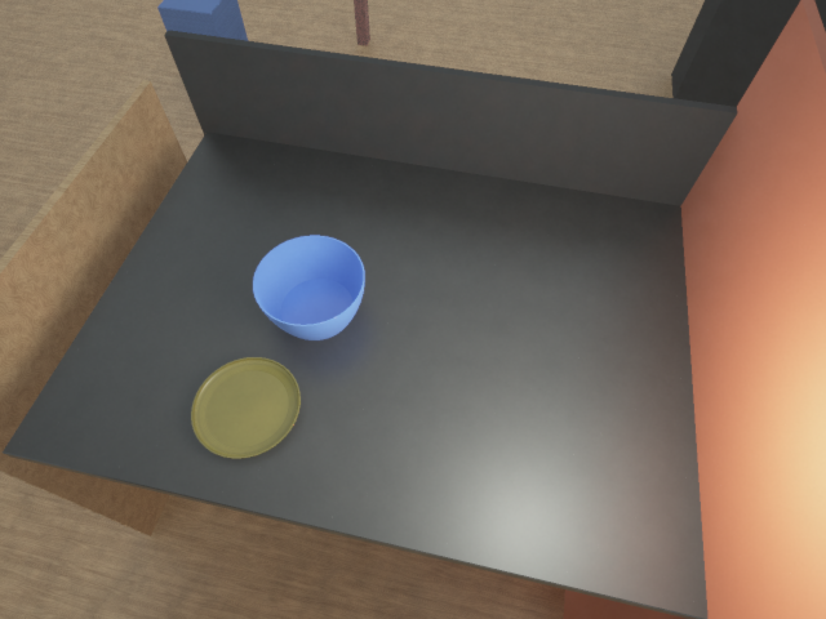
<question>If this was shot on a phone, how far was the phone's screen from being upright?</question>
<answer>roughly 58°</answer>
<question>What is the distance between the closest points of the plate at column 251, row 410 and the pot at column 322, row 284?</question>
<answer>roughly 5.9 centimeters</answer>
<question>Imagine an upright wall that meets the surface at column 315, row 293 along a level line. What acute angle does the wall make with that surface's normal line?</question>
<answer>roughly 0°</answer>
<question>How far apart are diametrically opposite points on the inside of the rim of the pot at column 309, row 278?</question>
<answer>roughly 20.6 centimeters</answer>
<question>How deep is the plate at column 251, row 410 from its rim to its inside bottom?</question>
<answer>roughly 1.2 centimeters</answer>
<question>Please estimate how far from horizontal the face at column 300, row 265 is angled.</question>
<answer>roughly 72°</answer>
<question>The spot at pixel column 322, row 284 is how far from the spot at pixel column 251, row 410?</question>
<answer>roughly 30.3 centimeters</answer>
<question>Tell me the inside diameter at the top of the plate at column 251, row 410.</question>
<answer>roughly 19.1 centimeters</answer>
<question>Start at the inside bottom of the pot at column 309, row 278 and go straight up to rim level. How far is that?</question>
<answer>roughly 10.4 centimeters</answer>
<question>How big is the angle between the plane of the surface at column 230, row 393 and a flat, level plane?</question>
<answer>roughly 0°</answer>
